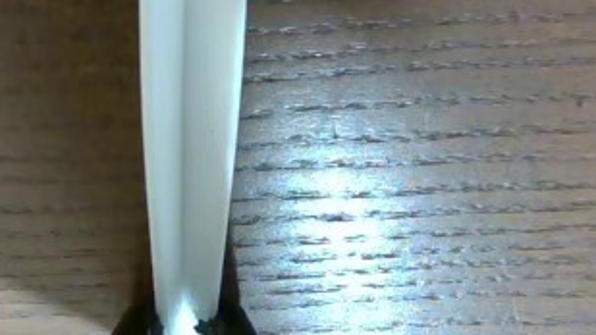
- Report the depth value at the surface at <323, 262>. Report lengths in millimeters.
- 94 mm.
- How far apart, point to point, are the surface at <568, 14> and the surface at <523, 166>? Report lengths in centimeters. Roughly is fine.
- 2 cm.
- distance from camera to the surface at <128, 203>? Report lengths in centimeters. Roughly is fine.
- 8 cm.
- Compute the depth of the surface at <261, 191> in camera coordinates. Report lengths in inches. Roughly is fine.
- 3 in.
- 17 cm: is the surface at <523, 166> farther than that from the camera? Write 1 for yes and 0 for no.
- 0
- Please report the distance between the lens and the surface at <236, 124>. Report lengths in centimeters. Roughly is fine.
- 8 cm.
